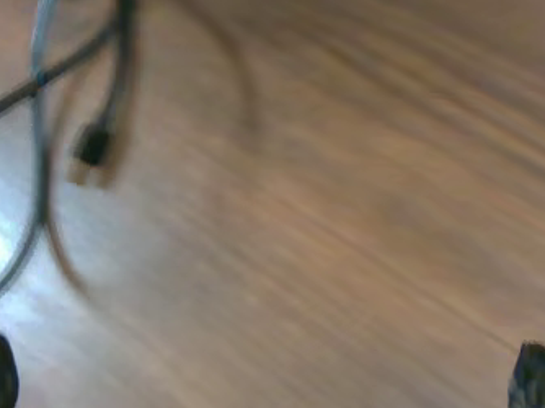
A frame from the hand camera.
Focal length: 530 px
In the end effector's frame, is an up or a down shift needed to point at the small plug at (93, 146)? down
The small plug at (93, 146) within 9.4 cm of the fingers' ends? no
